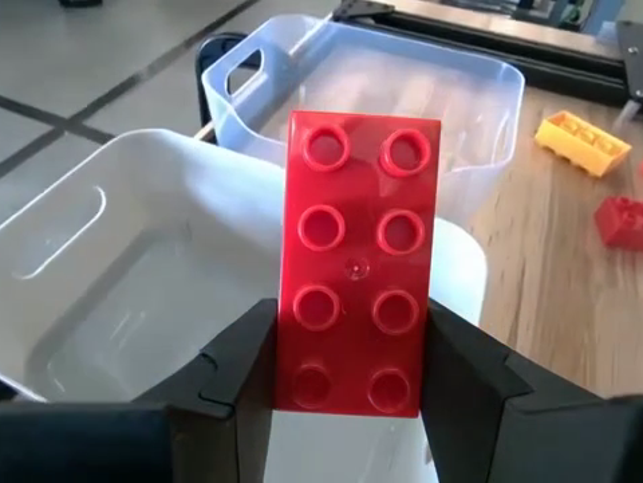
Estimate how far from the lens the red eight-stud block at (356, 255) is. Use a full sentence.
Along the camera's viewing axis, the red eight-stud block at (356, 255) is 9 cm out.
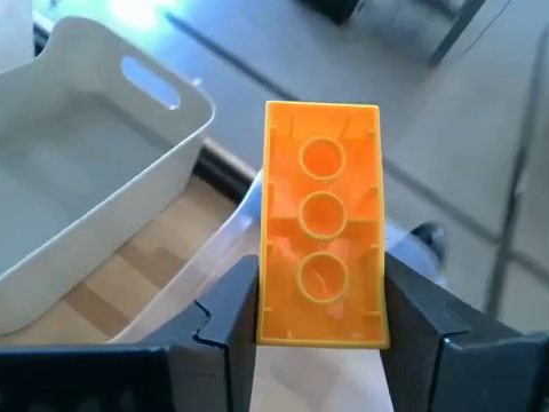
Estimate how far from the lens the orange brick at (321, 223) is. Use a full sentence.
Along the camera's viewing axis, the orange brick at (321, 223) is 10 cm out.
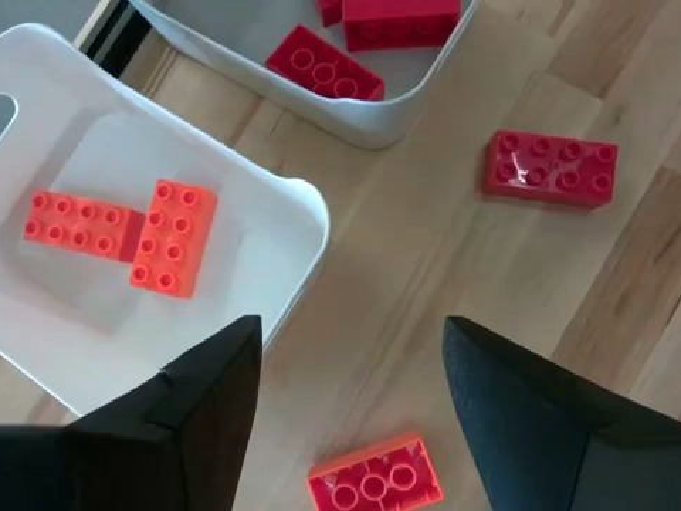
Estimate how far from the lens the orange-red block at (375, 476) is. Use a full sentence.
Along the camera's viewing axis, the orange-red block at (375, 476) is 23 cm out.
